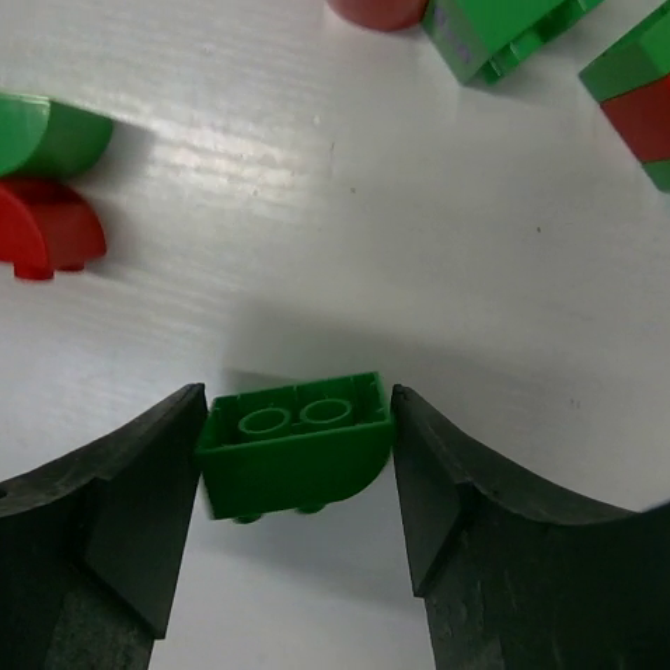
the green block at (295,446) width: 45 millimetres
